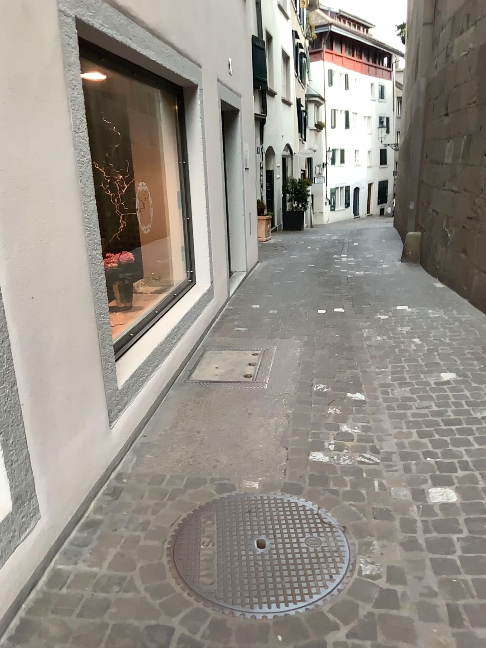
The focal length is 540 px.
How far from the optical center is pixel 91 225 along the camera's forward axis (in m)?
2.43

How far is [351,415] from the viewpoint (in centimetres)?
319

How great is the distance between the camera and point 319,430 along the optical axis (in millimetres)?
3031

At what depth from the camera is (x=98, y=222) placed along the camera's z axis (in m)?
3.09

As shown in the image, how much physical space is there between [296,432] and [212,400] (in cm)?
67

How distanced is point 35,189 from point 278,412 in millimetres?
1929

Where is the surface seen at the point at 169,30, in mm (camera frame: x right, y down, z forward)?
(-517, -2028, 3742)

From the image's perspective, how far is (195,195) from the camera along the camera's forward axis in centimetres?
482

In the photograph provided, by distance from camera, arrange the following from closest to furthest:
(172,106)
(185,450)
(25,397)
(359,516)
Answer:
(25,397), (359,516), (185,450), (172,106)

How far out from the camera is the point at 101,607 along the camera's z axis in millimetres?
1833

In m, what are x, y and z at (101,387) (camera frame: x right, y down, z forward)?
(-0.68, 0.31, 2.57)

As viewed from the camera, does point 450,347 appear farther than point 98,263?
Yes

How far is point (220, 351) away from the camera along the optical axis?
4.29 meters

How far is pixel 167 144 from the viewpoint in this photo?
4.48m

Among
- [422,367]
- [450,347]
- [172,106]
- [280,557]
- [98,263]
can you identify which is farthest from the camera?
[172,106]

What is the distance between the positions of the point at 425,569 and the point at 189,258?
3.49 metres

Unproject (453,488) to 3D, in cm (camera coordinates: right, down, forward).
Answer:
(94, 75, 243)

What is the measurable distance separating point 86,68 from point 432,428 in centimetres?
271

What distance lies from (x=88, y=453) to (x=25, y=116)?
1396mm

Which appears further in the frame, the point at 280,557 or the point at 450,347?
the point at 450,347

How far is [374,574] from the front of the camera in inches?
77.6

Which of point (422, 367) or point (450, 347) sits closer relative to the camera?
point (422, 367)

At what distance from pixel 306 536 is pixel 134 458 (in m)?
1.02
